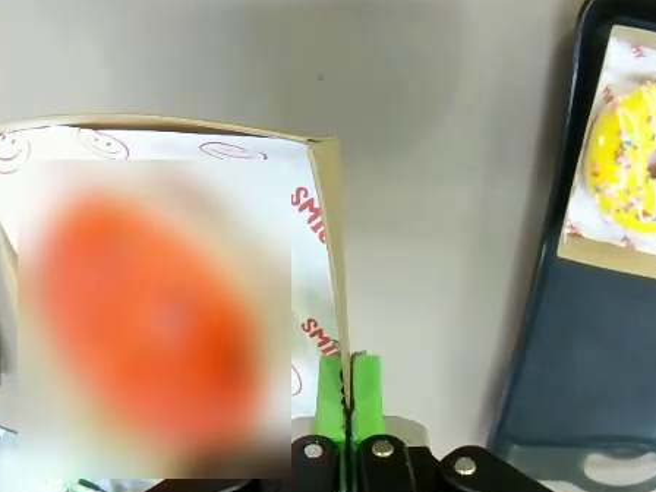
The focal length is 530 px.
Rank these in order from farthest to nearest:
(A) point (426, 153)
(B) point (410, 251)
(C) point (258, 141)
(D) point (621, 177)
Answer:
1. (B) point (410, 251)
2. (A) point (426, 153)
3. (D) point (621, 177)
4. (C) point (258, 141)

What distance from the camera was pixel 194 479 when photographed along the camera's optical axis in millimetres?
95

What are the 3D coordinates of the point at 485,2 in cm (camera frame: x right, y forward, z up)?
(9.3, 28.2, 14.4)

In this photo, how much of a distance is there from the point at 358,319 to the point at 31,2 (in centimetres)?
34.5

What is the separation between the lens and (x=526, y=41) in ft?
0.947

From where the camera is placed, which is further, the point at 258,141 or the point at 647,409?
the point at 647,409

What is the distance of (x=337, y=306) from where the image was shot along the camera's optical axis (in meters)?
0.135

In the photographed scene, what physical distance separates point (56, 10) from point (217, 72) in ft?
0.447

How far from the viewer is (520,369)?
38.0cm

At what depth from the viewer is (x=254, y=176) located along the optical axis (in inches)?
5.03

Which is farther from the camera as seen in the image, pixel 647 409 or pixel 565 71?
pixel 647 409

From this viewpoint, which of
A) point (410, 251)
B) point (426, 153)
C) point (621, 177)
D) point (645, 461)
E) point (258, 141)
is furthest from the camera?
point (645, 461)

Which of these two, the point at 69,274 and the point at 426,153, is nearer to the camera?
the point at 69,274

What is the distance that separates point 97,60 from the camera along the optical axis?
0.335 metres

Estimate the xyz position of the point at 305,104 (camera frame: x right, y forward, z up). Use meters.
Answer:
(-0.015, 0.329, 0.089)

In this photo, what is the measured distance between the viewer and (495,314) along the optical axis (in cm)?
37.4

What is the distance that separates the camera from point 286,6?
0.993 ft

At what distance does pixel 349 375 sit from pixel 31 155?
0.105m

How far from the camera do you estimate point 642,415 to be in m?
0.390

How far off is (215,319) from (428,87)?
0.763ft

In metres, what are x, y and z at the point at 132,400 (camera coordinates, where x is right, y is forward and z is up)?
(-0.051, 0.127, -0.040)

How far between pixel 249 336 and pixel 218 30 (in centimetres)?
24.9

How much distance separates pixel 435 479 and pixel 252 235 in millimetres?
71
